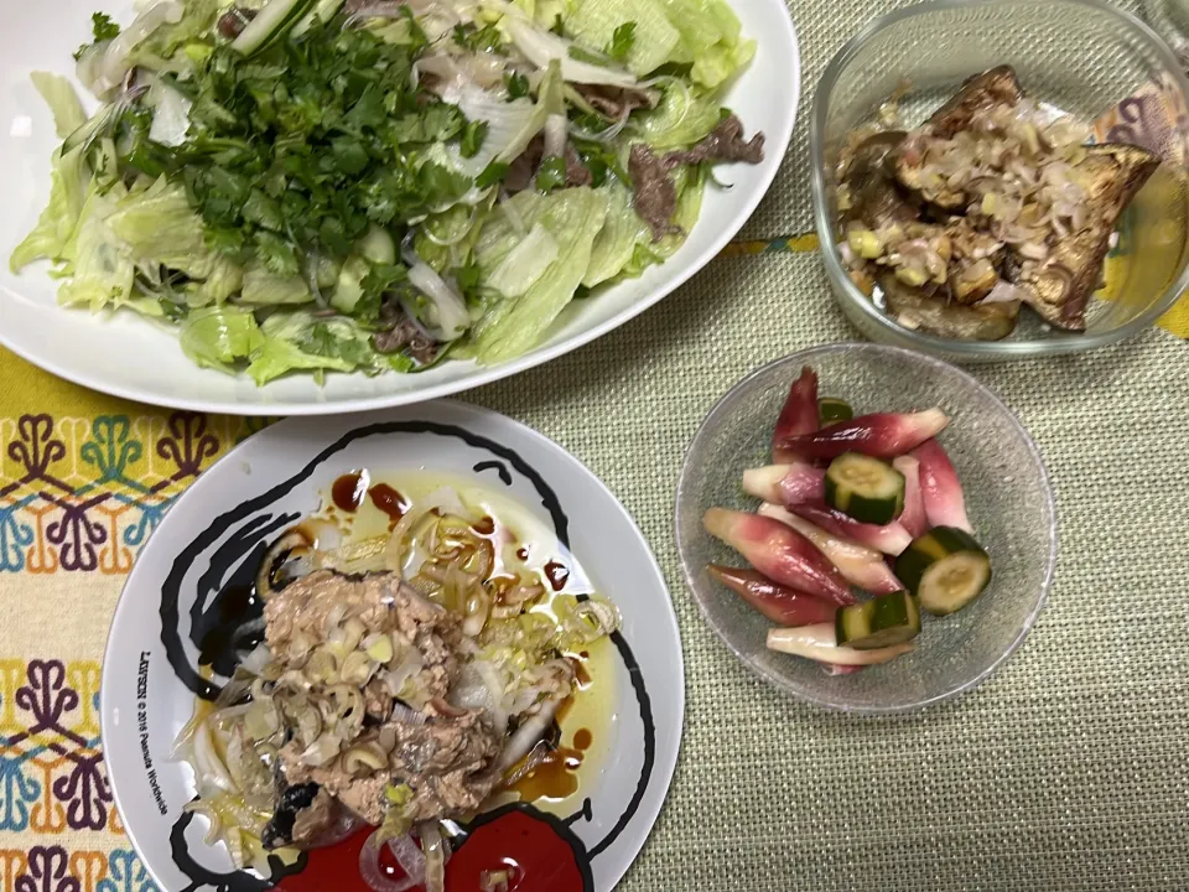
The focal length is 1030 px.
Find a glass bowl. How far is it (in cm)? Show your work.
Position in the image: (987, 503)
Edge pixels: (701, 429), (1039, 607)
Apparent size = √((1039 − 701)² + (607 − 429)²) = 382 px
Actual size ≈ 12.8 cm
Depth = focal length × actual size ÷ apparent size = 1030 × 12.8 ÷ 382 = 34.5 cm
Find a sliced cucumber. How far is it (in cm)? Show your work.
Position in the image: (944, 569)
Edge pixels: (896, 565), (990, 572)
Apparent size = √((990 − 896)² + (572 − 565)²) = 94 px
Actual size ≈ 3.0 cm
Depth = focal length × actual size ÷ apparent size = 1030 × 3.0 ÷ 94 = 32.9 cm
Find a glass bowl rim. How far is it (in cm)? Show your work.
Position in the image: (933, 367)
Edge pixels: (702, 423), (1033, 620)
Apparent size = √((1033 − 702)² + (620 − 423)²) = 385 px
Actual size ≈ 12.7 cm
Depth = focal length × actual size ÷ apparent size = 1030 × 12.7 ÷ 385 = 34.0 cm
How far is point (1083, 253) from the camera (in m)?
0.329
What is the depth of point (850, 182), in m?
0.344
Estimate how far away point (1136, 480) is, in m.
0.356
